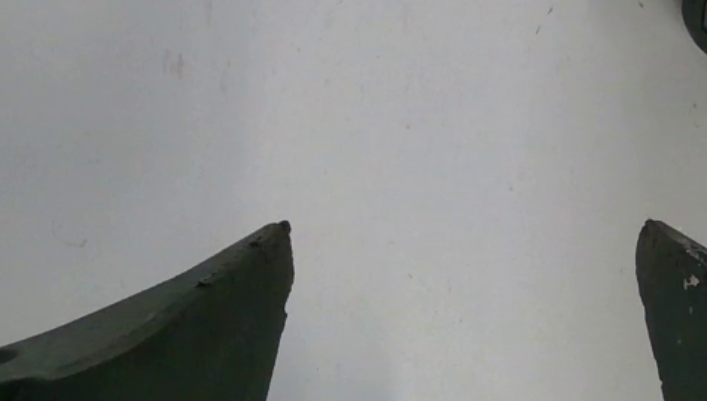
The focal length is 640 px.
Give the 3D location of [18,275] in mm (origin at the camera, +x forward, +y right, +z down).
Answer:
(328, -151, 33)

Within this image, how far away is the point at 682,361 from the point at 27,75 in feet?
1.007

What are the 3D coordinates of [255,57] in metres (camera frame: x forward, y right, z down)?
(0.311, -0.045, -0.068)

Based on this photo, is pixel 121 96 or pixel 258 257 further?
pixel 121 96

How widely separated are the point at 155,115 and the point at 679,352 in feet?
0.864

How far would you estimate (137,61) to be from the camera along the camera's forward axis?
1.034 feet

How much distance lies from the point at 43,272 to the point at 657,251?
28.8cm

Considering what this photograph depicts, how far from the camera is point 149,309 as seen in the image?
100 millimetres

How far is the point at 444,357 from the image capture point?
317 millimetres

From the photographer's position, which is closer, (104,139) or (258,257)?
(258,257)

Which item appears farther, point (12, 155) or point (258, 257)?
point (12, 155)

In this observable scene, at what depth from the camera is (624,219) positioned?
304mm

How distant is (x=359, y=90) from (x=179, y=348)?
22.4cm

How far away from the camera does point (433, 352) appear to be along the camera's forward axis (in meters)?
0.317

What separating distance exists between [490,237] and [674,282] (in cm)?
19.8

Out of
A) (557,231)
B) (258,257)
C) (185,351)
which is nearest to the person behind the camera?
(185,351)

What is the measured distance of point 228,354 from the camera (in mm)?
116

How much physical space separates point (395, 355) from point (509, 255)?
0.242ft

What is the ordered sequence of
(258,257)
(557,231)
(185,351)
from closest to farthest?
1. (185,351)
2. (258,257)
3. (557,231)

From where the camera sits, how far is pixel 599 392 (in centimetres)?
31.3

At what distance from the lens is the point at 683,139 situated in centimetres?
29.8

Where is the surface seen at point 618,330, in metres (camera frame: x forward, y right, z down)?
(0.309, 0.133, 0.066)

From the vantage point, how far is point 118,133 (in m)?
0.319
